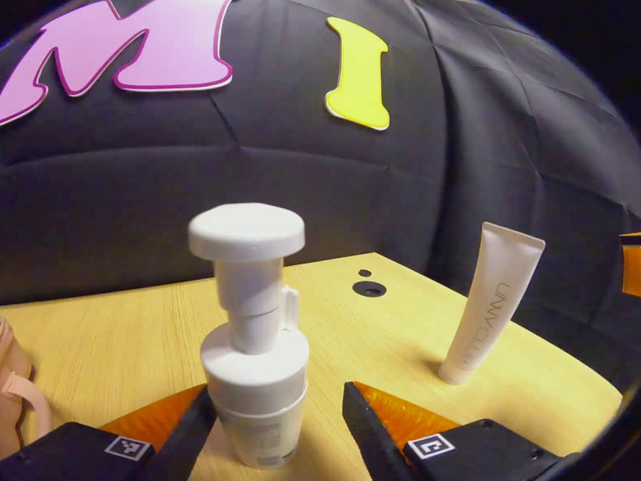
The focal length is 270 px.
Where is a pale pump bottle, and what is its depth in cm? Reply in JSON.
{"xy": [244, 234], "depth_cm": 6.9}
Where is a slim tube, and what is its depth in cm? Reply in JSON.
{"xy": [509, 249], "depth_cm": 14.8}
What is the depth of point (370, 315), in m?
0.341
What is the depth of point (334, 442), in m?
0.161
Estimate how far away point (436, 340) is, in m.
0.279
